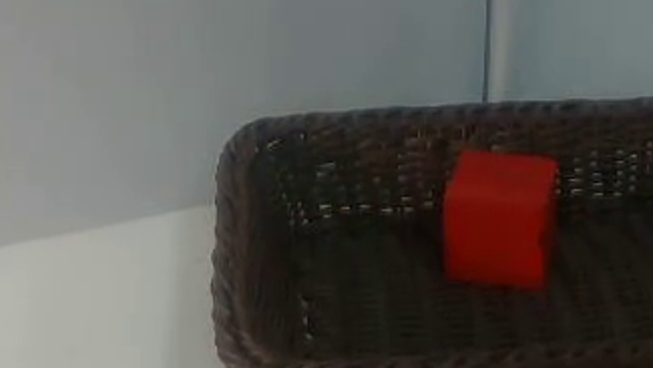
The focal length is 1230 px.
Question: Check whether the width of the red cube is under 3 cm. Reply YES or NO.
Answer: NO

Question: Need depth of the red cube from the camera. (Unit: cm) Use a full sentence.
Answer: From where the picture was taken, the red cube is about 59 cm away.

